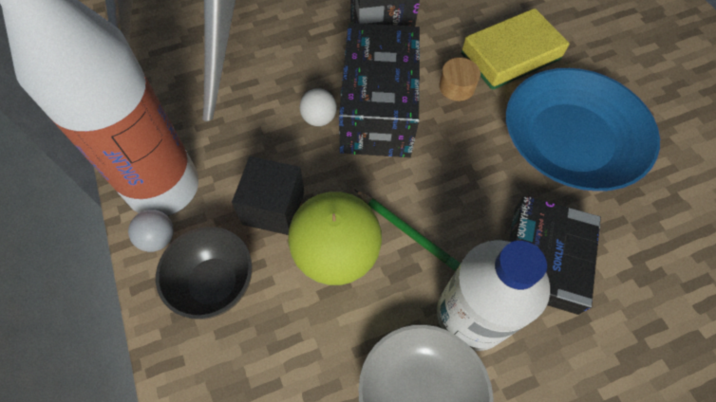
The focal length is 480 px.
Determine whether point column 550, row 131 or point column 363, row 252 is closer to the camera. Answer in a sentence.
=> The nearer to the camera, of point column 550, row 131 and point column 363, row 252, is point column 363, row 252.
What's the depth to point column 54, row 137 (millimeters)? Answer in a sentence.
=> The depth of point column 54, row 137 is 1480 millimetres.
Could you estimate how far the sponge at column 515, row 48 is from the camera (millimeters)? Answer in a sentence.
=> The distance between the lens and the sponge at column 515, row 48 is 554 millimetres.
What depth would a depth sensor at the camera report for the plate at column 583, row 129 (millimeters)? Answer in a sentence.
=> In camera coordinates, the plate at column 583, row 129 has a depth of 534 millimetres.
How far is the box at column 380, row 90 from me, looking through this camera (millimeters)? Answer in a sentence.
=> The distance from the camera to the box at column 380, row 90 is 472 millimetres.
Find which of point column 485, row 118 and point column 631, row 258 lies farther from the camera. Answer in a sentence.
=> Out of point column 485, row 118 and point column 631, row 258, the one further from the camera is point column 485, row 118.
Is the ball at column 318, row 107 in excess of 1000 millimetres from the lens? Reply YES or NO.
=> NO
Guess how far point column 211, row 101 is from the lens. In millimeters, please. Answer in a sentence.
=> The picture puts point column 211, row 101 at a depth of 414 millimetres.
